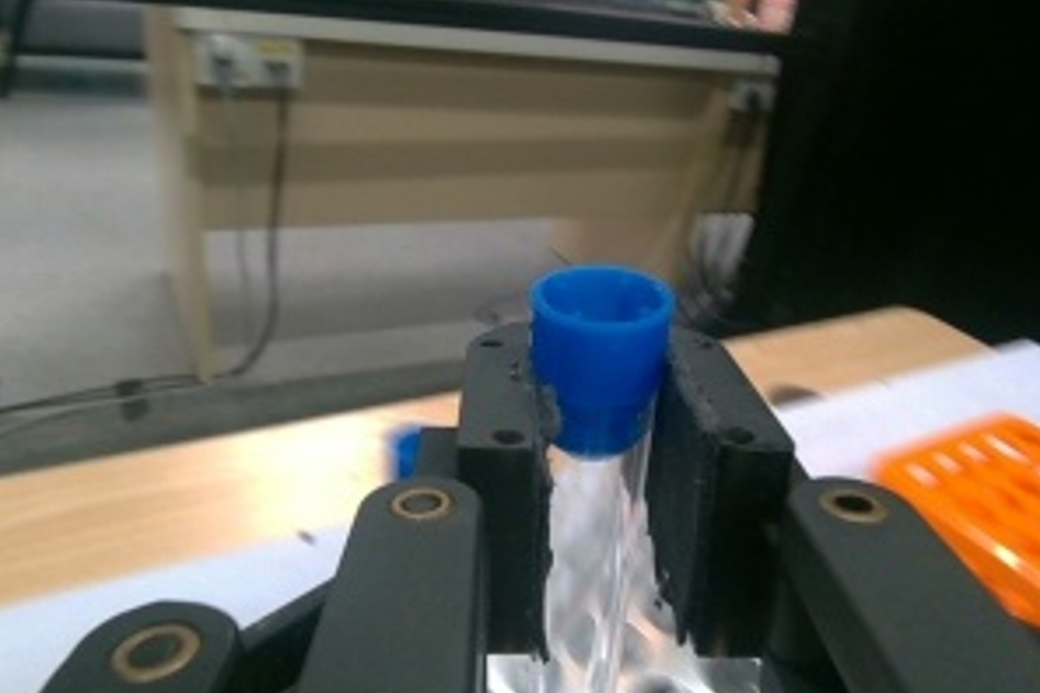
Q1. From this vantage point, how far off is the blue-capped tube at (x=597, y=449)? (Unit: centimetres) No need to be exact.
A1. 10 cm.

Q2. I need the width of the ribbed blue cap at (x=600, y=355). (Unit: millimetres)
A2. 17 mm.

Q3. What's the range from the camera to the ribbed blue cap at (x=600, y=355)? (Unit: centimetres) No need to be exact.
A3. 10 cm.

